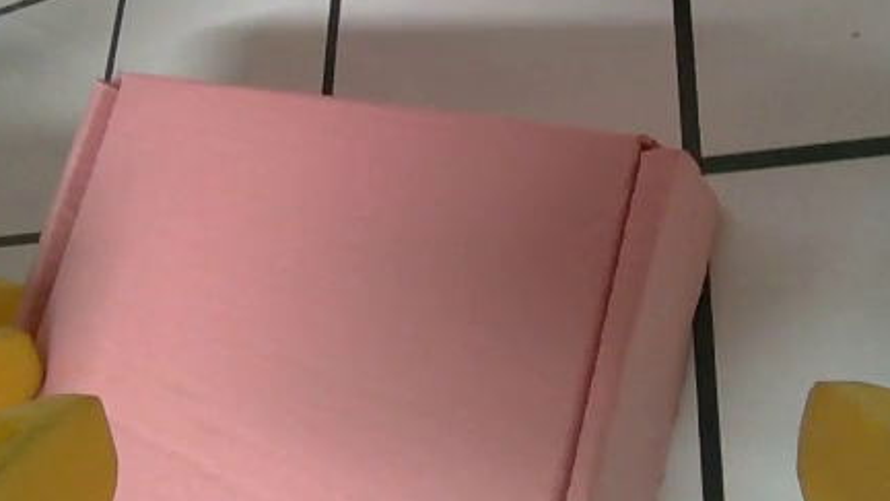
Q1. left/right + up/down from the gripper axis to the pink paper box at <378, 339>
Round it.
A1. Left 1 centimetre; down 3 centimetres

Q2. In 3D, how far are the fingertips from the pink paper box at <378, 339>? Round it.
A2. Around 6 centimetres

